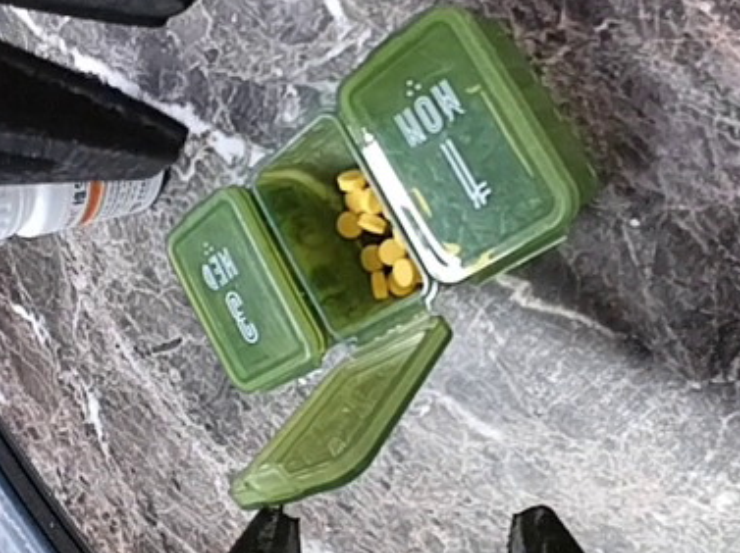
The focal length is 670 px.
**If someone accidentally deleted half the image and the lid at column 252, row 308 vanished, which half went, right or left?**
left

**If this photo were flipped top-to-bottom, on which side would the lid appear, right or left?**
left

